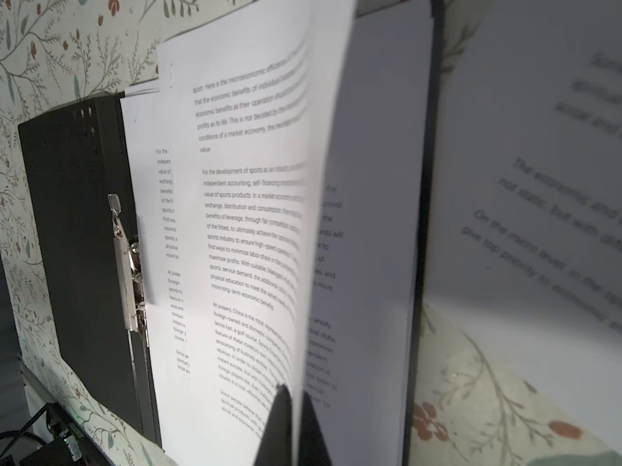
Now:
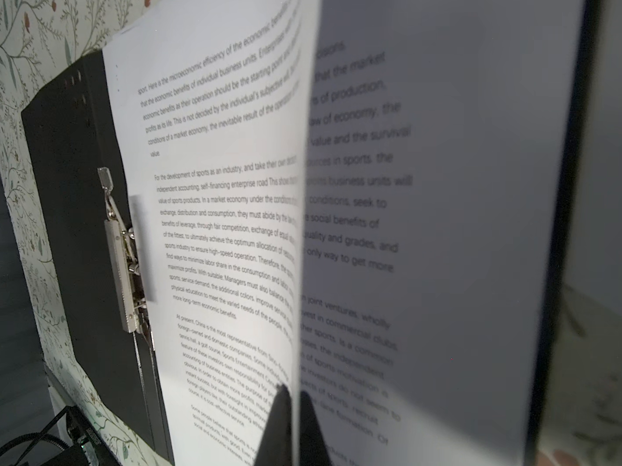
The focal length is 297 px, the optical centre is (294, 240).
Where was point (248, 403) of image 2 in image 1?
[230, 387]
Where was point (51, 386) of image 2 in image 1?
[27, 384]
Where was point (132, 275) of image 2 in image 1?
[134, 283]
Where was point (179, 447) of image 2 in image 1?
[167, 430]
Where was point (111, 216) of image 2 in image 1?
[118, 233]
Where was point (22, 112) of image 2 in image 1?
[19, 125]
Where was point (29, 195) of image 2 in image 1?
[19, 200]
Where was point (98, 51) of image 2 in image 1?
[110, 94]
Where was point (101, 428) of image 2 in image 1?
[85, 421]
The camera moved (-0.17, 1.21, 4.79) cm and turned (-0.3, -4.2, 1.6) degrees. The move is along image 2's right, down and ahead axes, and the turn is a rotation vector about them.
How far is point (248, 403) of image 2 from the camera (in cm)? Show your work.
In image 1: (230, 387)
Lens distortion: small, but non-square pixels can throw off triangulation
Estimated depth: about 16.3 cm
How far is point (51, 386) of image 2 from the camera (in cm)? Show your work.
In image 1: (27, 384)
Lens distortion: small, but non-square pixels can throw off triangulation
Estimated depth: about 61.7 cm
